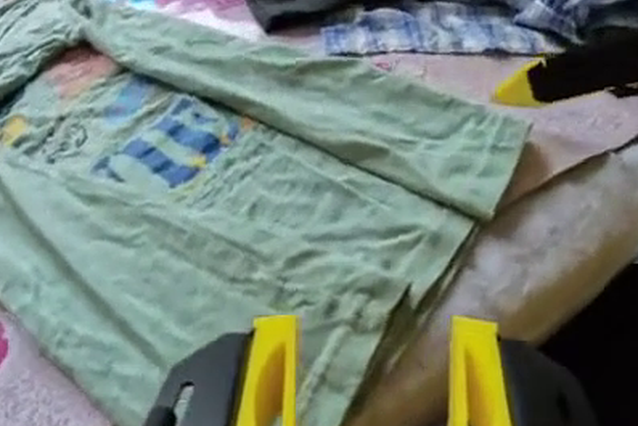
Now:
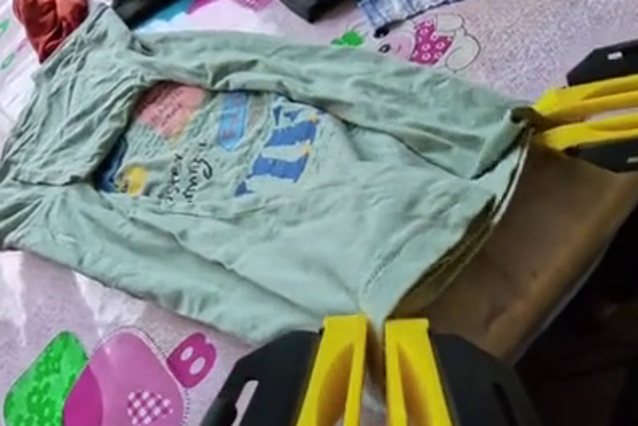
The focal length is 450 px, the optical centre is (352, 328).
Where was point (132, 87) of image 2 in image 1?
[55, 41]
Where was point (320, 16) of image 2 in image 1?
[279, 30]
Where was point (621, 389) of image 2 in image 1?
out of view
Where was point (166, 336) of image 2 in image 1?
out of view
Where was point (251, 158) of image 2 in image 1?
[128, 136]
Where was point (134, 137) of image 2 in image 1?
[32, 89]
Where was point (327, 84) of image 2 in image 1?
[249, 88]
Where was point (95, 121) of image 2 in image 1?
[8, 64]
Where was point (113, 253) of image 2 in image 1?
out of view
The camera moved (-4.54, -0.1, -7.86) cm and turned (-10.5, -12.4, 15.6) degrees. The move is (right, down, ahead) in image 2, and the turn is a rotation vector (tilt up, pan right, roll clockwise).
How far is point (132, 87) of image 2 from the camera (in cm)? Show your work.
Match in image 1: (55, 41)
Lens distortion: too large to triangulate
Estimated depth ≈ 45.2 cm
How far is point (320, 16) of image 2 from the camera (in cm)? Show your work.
Match in image 1: (279, 30)
Lens distortion: too large to triangulate
Estimated depth ≈ 42.0 cm
